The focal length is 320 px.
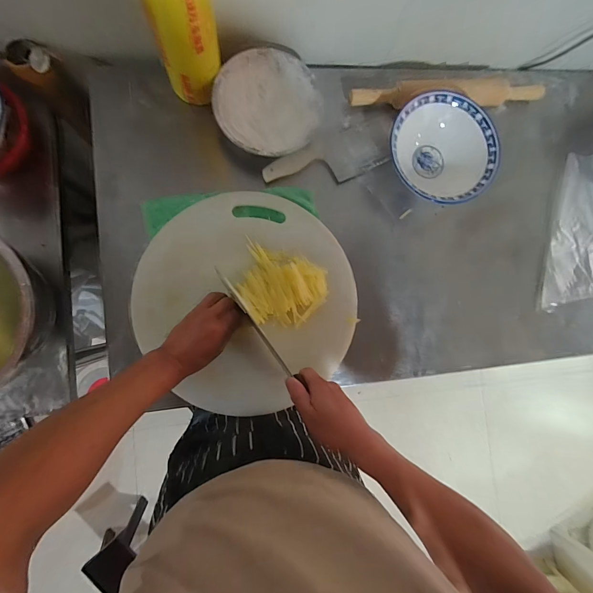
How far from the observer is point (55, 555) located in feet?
3.647

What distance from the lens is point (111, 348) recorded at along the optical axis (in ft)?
1.721

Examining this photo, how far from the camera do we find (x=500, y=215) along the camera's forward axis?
2.042ft

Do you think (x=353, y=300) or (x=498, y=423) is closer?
(x=353, y=300)

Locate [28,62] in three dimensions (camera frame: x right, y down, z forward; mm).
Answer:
(-417, -364, 499)

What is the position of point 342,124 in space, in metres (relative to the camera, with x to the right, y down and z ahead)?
(0.086, -0.322, 0.601)

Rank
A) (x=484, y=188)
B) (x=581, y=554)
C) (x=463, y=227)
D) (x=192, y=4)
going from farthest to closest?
1. (x=581, y=554)
2. (x=463, y=227)
3. (x=484, y=188)
4. (x=192, y=4)

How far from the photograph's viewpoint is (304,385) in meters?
0.442

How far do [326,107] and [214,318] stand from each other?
0.435 m

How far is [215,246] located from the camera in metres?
0.553

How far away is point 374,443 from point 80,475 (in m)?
0.323

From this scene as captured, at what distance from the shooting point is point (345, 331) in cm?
57.2

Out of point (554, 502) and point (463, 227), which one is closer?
point (463, 227)

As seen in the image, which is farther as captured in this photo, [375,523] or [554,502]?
[554,502]

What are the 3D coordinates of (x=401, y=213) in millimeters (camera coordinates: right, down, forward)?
(199, -158, 608)

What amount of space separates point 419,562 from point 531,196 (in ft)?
2.281

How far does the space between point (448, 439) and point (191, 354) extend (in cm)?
151.8

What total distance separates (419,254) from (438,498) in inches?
15.69

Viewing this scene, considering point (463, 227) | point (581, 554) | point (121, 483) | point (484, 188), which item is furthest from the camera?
point (581, 554)

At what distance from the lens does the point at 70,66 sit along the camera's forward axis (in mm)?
546

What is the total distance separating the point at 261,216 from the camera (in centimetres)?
56.6

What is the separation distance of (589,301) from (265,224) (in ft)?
2.167

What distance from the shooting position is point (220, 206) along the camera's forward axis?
0.548 metres
